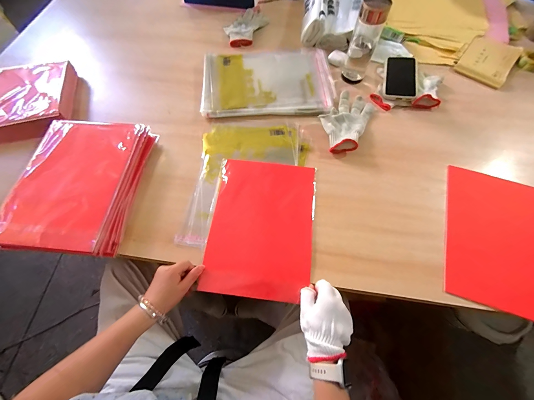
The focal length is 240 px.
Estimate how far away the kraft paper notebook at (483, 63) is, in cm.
72.3
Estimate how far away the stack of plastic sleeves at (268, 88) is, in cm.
68.3
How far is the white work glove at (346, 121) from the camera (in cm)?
60.8
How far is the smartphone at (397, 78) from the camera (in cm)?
67.4
